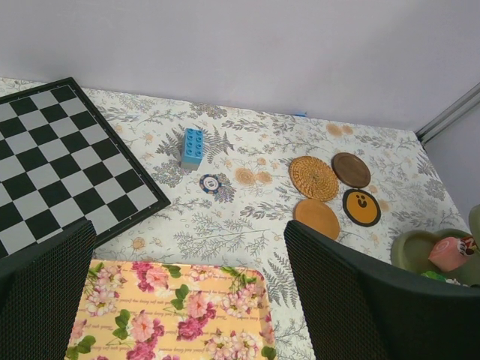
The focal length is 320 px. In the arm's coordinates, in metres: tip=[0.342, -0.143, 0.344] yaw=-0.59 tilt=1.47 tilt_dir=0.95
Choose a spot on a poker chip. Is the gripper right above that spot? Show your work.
Poker chip: at (211, 184)
Where the gripper would land: (128, 337)
Gap right in the picture ≈ 0.117 m
Gap up in the picture ≈ 0.255 m
Picture right, in the arm's axes = (cos(yaw), sin(yaw)) = (cos(-0.59), sin(-0.59)) = (0.831, -0.556)
Picture up, in the arm's axes = (-sin(yaw), cos(yaw)) = (0.556, 0.831)
Move = gap right × picture right + gap up × picture up = 0.117 × (0.831, -0.556) + 0.255 × (0.556, 0.831) = (0.239, 0.147) m
New position = tip + move = (0.342, -0.143) + (0.239, 0.147) = (0.581, 0.004) m
Distance to move = √(0.239² + 0.147²) = 0.281 m
Lined up (within 0.02 m)? 0.281 ≥ 0.02, so no
